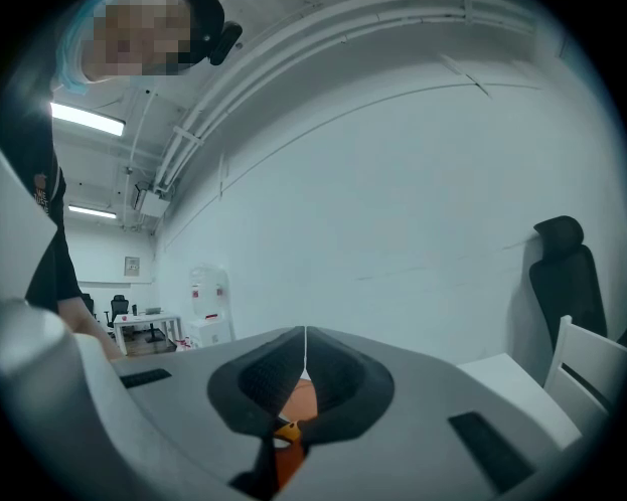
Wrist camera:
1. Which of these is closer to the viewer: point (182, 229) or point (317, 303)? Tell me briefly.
Point (317, 303).
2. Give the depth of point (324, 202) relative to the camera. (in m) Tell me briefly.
Roughly 0.853 meters.
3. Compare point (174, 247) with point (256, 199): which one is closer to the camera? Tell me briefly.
The nearer one is point (256, 199).
